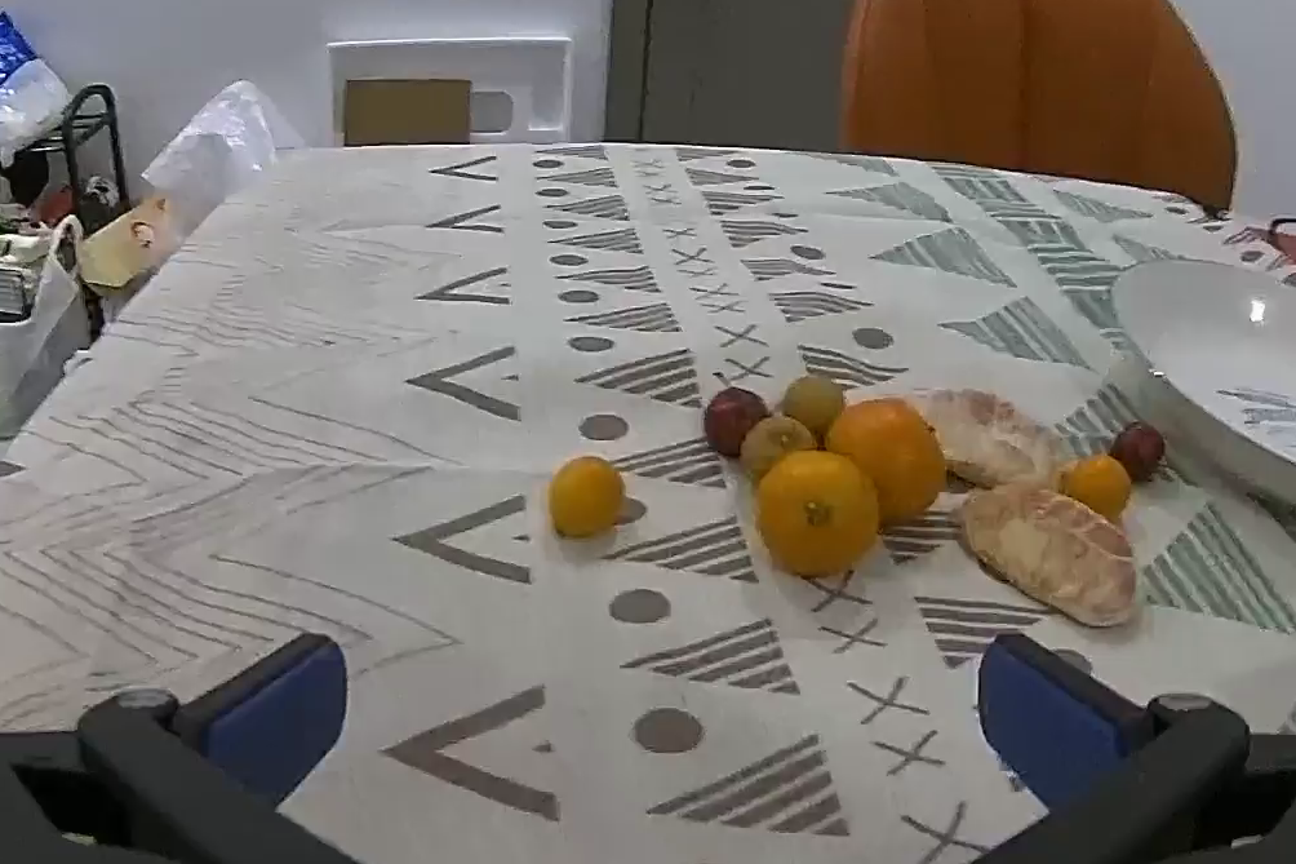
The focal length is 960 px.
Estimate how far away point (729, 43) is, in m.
1.758
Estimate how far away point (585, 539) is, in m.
0.314
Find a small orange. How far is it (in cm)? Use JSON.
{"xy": [880, 434], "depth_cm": 31.7}
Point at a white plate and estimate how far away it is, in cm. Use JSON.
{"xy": [1268, 376], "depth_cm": 43.5}
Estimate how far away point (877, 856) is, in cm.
21.8
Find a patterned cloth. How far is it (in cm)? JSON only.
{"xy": [328, 422], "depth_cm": 34.7}
